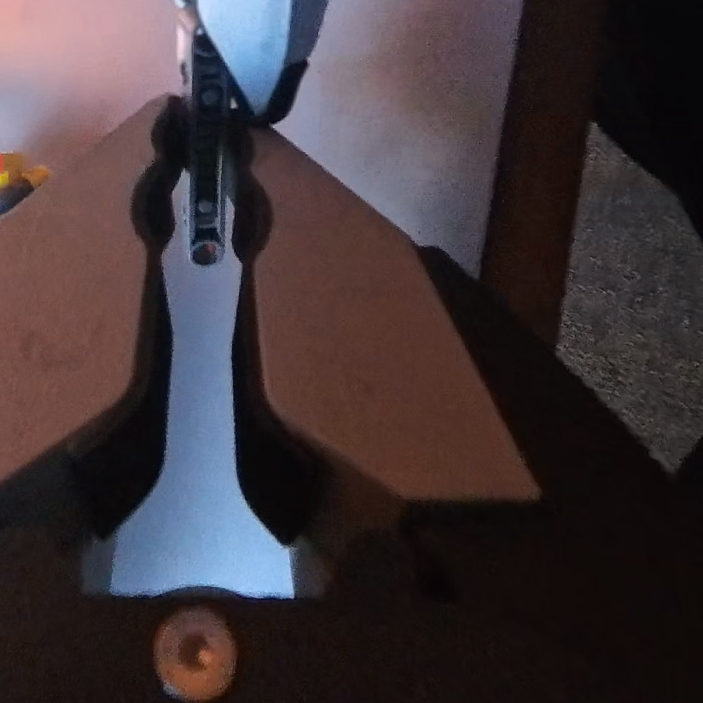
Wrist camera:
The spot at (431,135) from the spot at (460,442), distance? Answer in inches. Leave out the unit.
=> 3.1
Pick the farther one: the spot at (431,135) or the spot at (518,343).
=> spot at (431,135)
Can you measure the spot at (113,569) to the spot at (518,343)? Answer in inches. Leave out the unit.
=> 6.1
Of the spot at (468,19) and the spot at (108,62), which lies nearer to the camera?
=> spot at (468,19)
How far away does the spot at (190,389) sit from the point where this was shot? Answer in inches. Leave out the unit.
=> 7.2
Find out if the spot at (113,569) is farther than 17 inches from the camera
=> No.
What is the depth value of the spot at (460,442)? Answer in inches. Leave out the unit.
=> 3.0
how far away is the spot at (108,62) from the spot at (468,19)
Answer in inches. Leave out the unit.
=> 5.7
